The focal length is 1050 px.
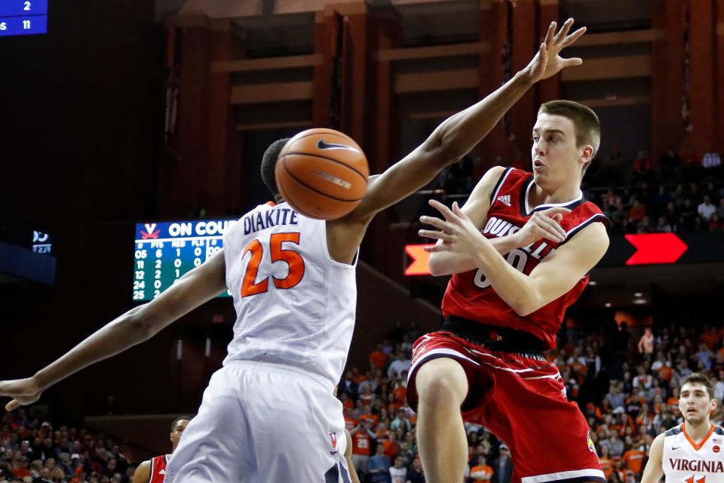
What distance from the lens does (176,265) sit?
24344 mm

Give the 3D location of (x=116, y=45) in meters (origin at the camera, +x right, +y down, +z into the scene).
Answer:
(-6.80, -5.42, 29.12)

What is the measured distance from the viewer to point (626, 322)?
86.9 feet

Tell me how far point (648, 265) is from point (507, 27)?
8291 millimetres

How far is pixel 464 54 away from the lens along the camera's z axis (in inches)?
1099

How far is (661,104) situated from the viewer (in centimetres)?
2664

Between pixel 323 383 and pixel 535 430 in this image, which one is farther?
pixel 535 430

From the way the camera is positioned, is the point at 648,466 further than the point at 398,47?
No

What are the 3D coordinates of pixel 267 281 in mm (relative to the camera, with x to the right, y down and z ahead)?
(-389, 166, 4320)

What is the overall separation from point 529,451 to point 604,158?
23.8 meters

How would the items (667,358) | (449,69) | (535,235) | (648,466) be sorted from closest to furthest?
(535,235) → (648,466) → (667,358) → (449,69)

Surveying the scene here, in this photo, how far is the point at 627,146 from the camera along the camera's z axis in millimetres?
28875

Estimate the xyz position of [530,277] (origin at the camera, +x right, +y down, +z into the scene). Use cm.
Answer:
(82, 17, 508)

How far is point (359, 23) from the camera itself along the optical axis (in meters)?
28.5

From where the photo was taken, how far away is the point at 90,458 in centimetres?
2222

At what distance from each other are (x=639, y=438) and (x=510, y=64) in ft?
42.8

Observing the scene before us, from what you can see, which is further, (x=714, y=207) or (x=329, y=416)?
(x=714, y=207)

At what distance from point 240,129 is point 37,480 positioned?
1427cm

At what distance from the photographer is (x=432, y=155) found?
165 inches

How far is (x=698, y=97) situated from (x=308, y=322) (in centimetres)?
2373

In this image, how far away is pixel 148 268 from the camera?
24641 millimetres

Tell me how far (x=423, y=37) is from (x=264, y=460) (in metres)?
26.6

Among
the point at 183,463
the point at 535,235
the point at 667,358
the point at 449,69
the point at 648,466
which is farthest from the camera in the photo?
the point at 449,69
